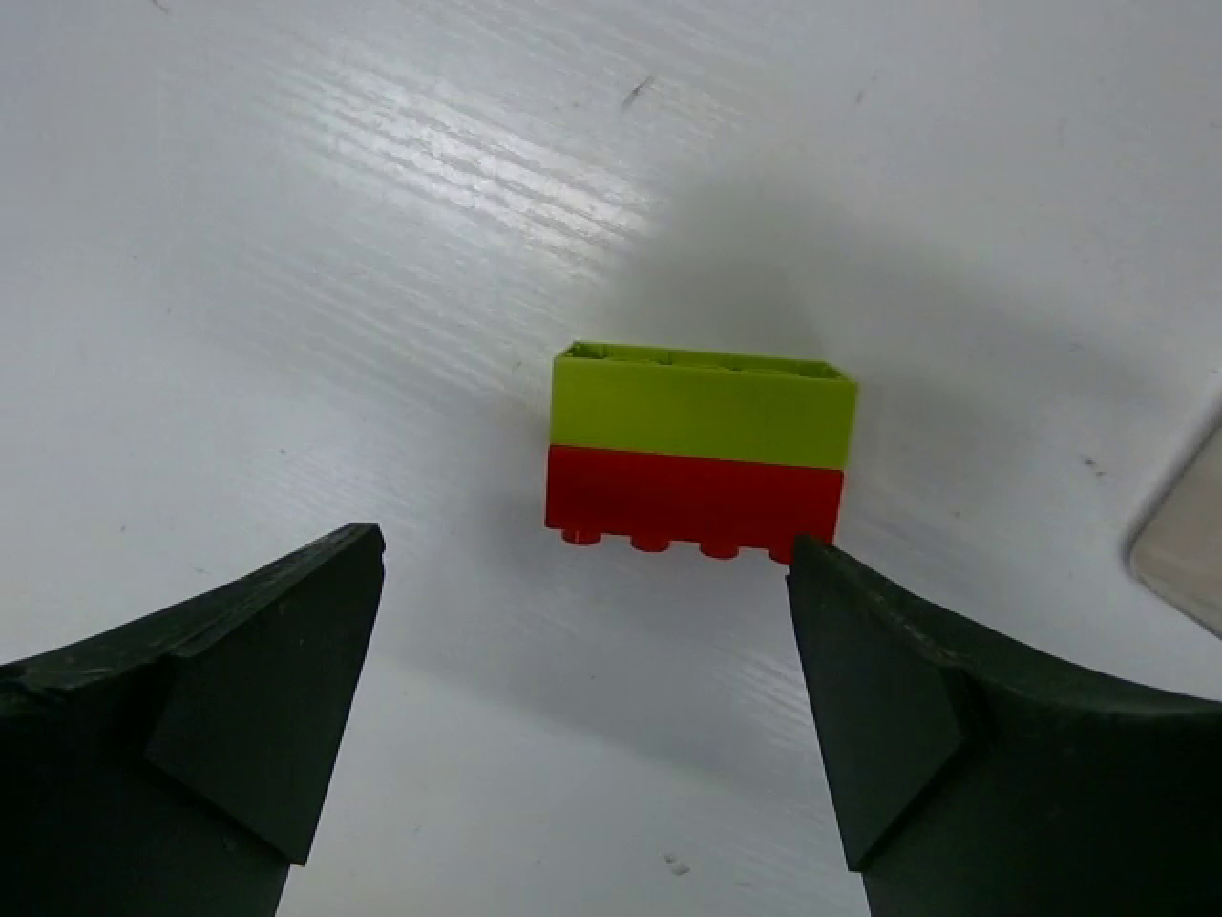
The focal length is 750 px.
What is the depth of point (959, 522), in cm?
19.0
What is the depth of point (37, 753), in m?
0.062
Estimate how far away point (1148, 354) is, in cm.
17.7
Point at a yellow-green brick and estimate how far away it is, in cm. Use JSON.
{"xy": [634, 400], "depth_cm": 15.8}
